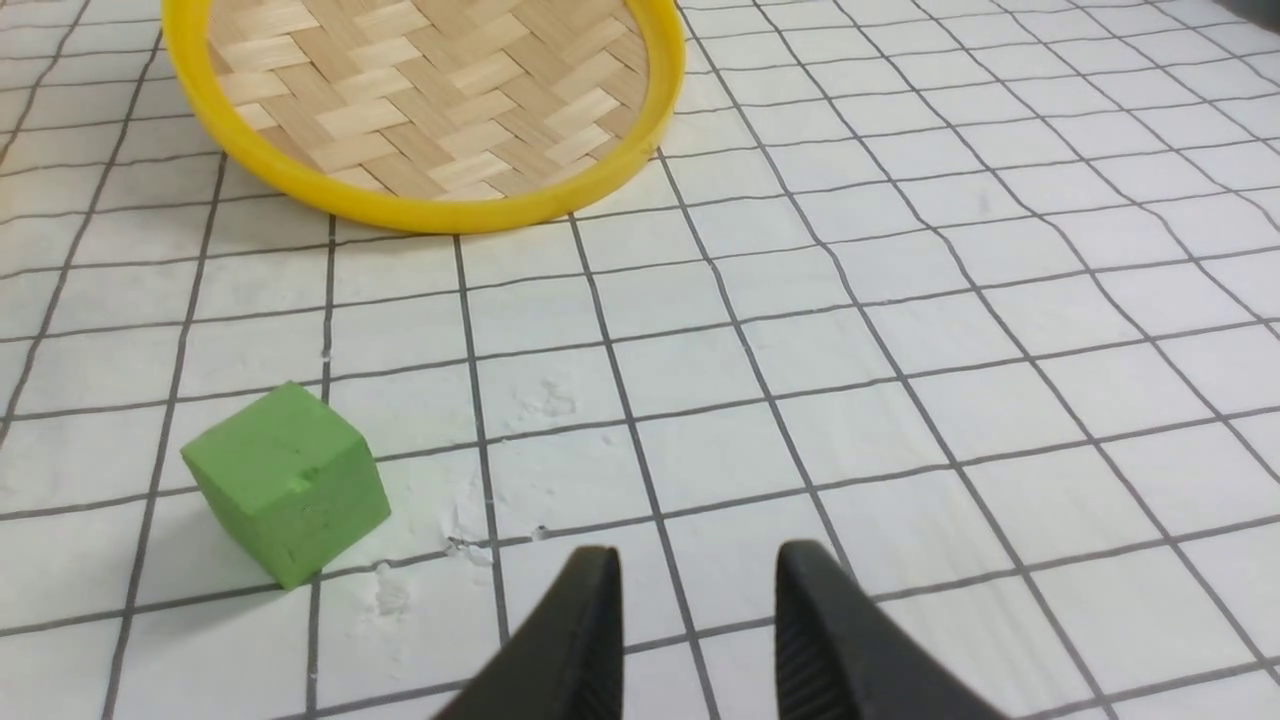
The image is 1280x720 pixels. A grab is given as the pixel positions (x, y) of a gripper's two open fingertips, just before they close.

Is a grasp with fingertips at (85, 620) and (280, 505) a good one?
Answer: No

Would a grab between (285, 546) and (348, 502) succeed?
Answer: No

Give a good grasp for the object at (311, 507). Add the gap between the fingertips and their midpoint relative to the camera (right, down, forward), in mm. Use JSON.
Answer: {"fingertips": [[181, 590], [391, 432]], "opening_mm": 70, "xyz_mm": [-102, 36, 256]}

